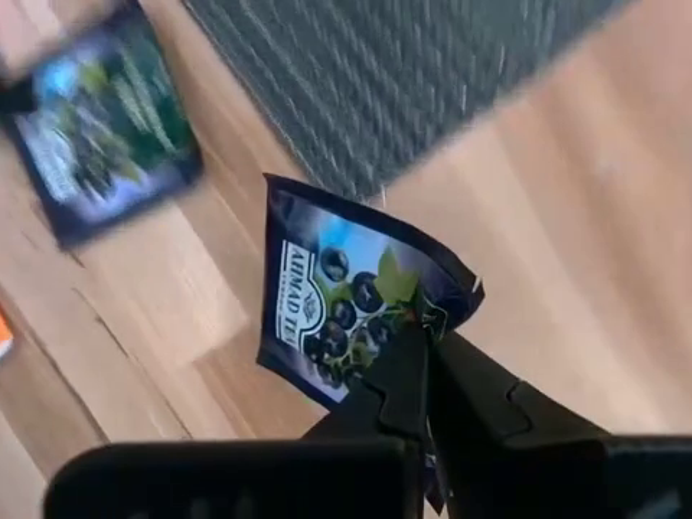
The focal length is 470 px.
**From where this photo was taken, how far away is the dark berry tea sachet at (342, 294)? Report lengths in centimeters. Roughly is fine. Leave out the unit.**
12

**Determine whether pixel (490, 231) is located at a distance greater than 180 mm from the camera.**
no

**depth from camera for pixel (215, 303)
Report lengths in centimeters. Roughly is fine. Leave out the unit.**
17

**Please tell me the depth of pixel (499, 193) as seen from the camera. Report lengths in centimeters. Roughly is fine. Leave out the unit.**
13

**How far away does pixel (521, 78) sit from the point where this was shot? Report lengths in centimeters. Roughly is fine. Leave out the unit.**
13

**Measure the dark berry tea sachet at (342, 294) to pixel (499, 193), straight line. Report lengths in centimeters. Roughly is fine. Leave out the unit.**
6

